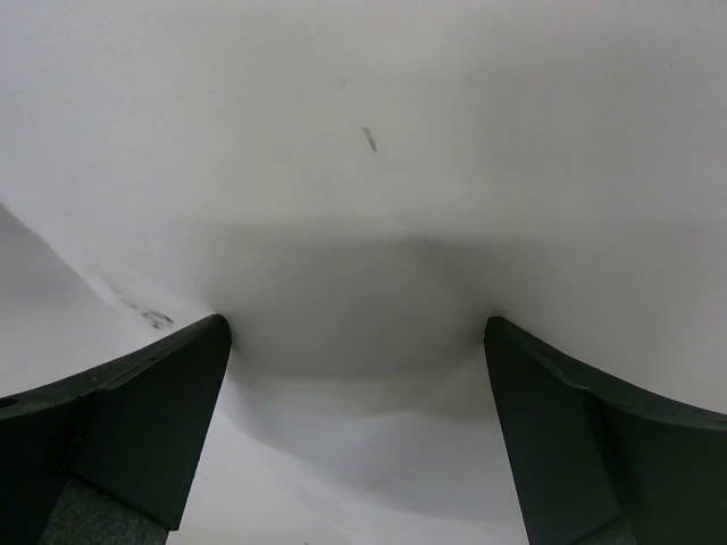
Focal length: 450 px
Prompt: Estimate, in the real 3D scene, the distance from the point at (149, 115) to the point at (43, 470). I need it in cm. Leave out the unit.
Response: 9.4

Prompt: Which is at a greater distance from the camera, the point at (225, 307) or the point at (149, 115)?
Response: point at (225, 307)

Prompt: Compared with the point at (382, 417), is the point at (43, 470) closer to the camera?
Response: yep

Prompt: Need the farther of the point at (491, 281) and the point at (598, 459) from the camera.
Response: point at (491, 281)

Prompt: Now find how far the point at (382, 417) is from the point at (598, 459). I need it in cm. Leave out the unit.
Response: 9.5

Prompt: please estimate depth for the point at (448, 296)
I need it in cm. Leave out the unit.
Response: 14.1

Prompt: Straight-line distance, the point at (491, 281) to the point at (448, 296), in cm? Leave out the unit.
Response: 1.4

